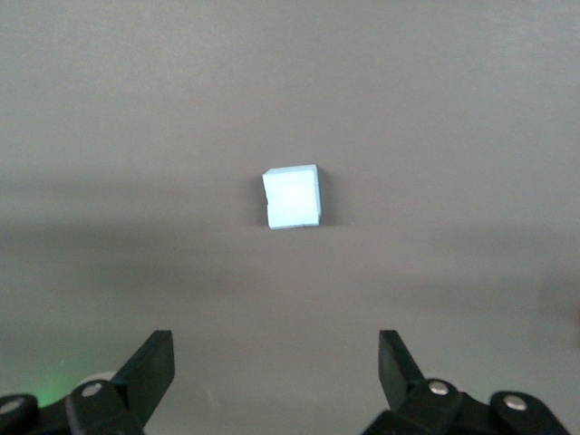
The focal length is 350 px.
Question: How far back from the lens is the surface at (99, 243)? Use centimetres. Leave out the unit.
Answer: 49

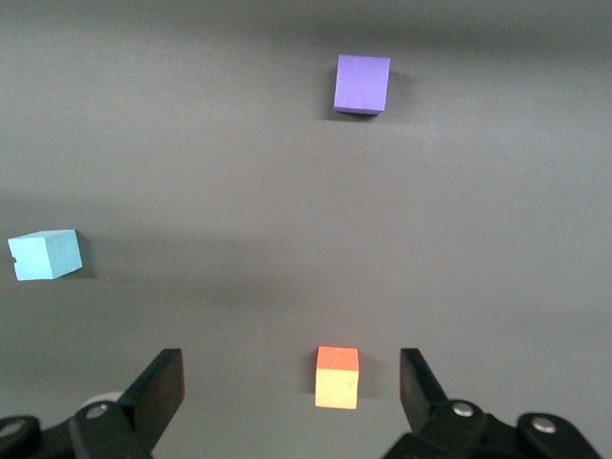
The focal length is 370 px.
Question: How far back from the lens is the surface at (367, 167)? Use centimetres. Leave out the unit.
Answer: 52

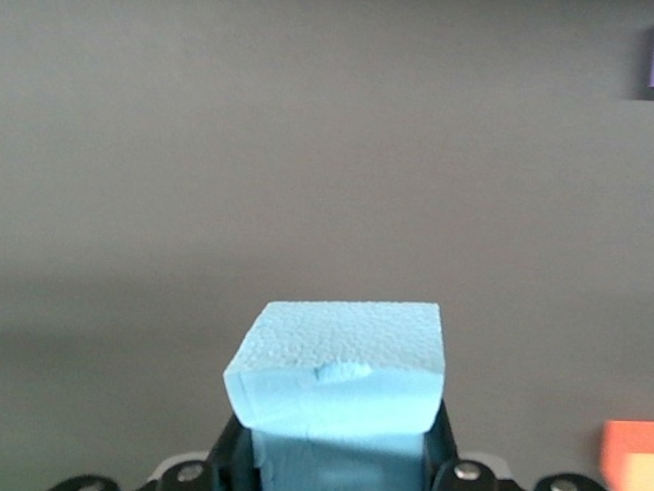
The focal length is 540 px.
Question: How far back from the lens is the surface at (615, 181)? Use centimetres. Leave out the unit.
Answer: 52

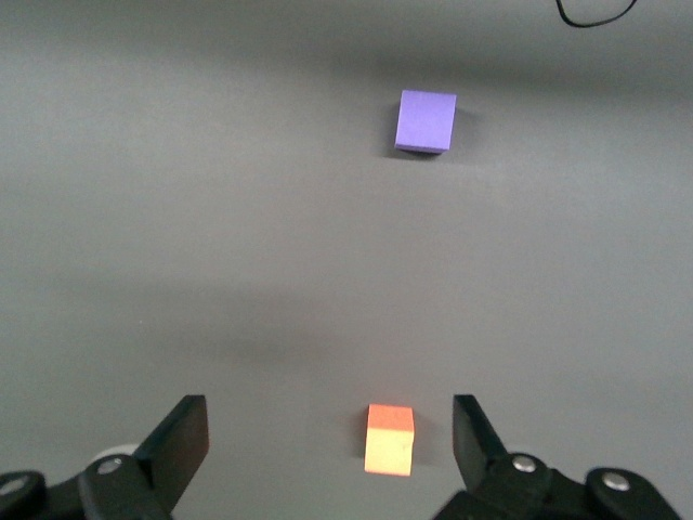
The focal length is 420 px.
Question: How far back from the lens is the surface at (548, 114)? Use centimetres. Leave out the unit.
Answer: 51

